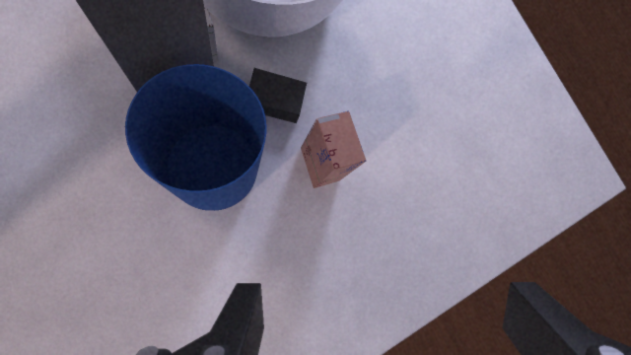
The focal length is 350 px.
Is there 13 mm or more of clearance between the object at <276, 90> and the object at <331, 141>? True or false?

True

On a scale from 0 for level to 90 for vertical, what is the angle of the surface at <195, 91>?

89°

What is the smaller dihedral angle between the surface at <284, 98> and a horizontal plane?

0°

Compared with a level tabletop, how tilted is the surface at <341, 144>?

0°

